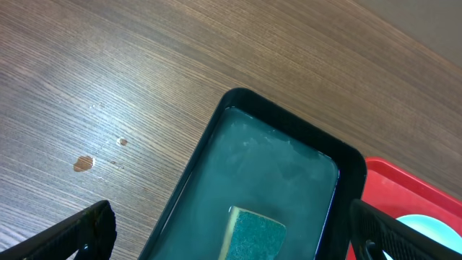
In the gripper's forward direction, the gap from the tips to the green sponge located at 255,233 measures 0.091 metres.
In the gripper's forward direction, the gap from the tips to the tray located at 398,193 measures 0.173 metres.
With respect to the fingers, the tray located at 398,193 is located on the right.
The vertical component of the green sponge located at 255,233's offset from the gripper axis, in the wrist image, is 0.120 metres down.
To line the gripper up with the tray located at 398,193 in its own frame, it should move 0.227 metres right and 0.143 metres down.
